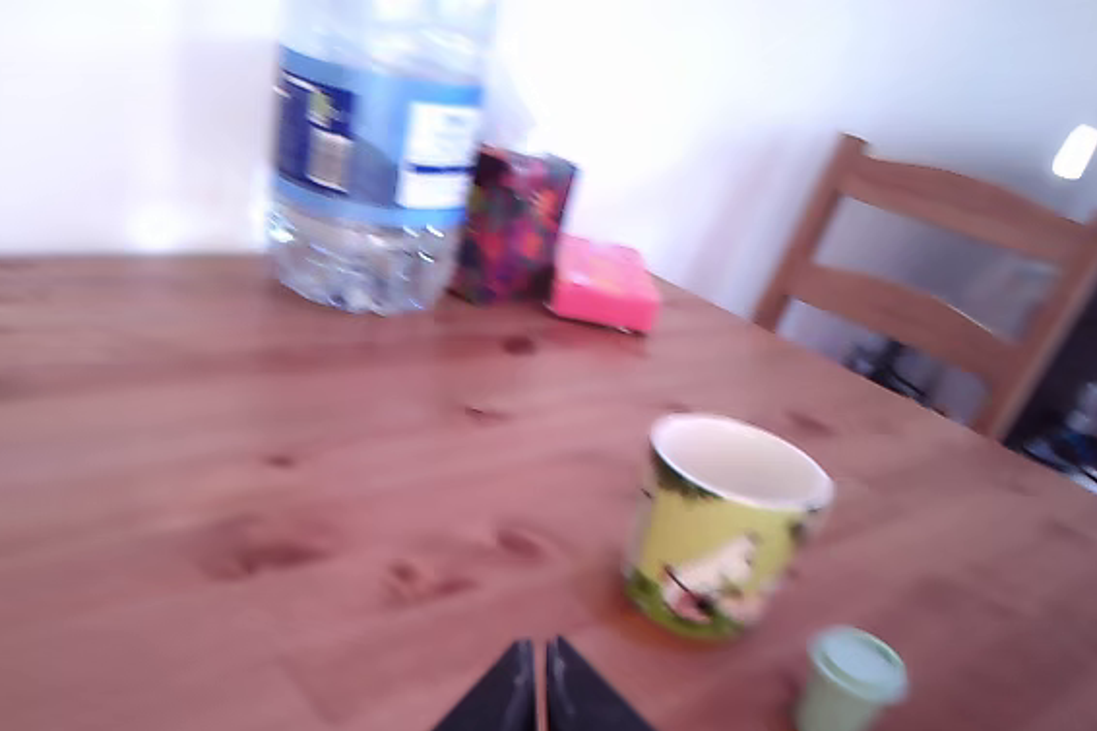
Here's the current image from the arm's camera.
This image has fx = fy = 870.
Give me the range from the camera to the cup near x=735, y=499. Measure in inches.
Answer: I'd say 14.5 in.
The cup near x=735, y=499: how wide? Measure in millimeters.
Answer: That'd be about 72 mm.
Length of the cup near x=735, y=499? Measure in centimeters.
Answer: Roughly 10.9 cm.
